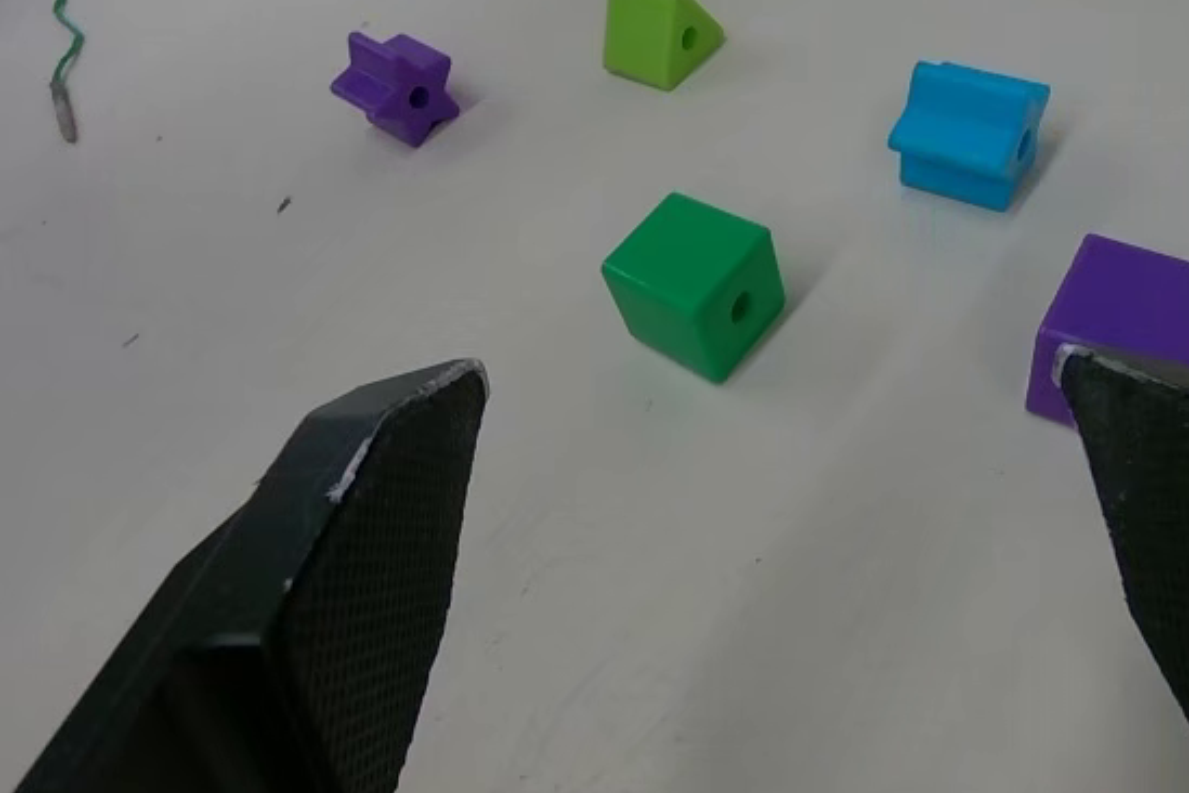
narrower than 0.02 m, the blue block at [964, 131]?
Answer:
no
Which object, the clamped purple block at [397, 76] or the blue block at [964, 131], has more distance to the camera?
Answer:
the clamped purple block
